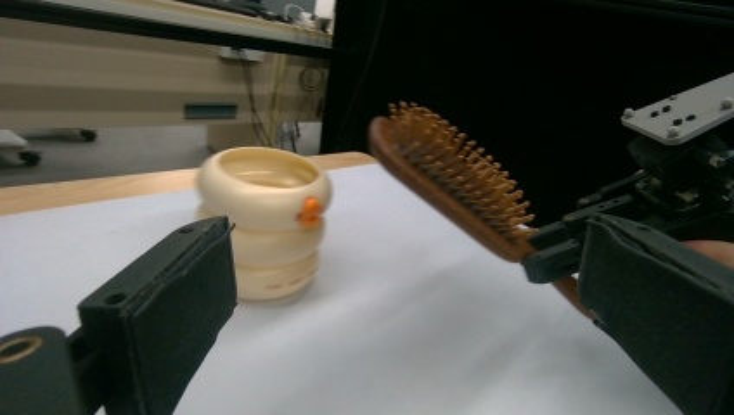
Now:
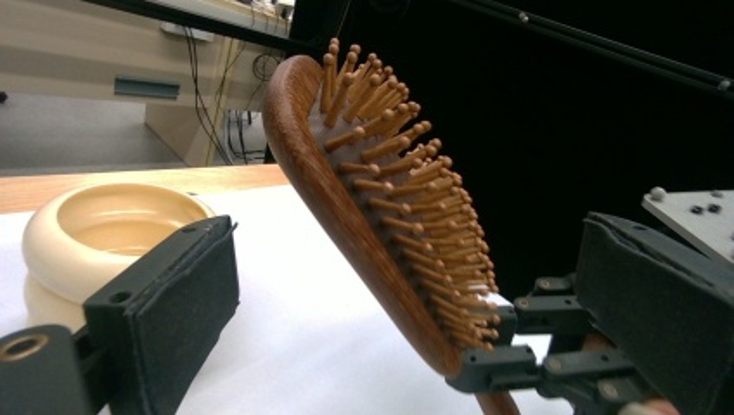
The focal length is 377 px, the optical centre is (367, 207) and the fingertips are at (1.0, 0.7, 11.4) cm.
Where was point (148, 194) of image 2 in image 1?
[264, 158]
